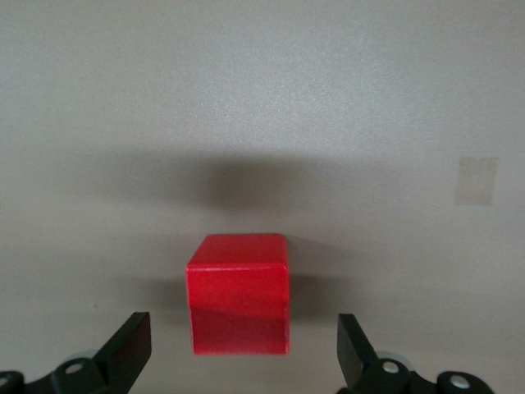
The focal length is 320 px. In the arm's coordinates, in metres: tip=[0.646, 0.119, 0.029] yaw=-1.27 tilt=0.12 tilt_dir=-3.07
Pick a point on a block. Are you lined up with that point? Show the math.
Block: pixel (239, 293)
Going straight down, the gripper lands at: (245, 320)
Error right in the image ~ -0.001 m
Error up in the image ~ 0.020 m
Image right, in the arm's axes = (cos(yaw), sin(yaw)) = (cos(-1.27), sin(-1.27)) = (0.296, -0.955)
Image up, in the arm's axes = (-sin(yaw), cos(yaw)) = (0.955, 0.296)
Move = error right * image right + error up * image up = -0.001 * (0.296, -0.955) + 0.020 * (0.955, 0.296) = (0.019, 0.007) m
Goal = tip + move = (0.646, 0.119) + (0.019, 0.007) = (0.665, 0.126) m
Distance to move = sqrt(0.019**2 + 0.007**2) = 0.02025 m
Lined up (within 0.02 m)? 0.02025 >= 0.02, so no
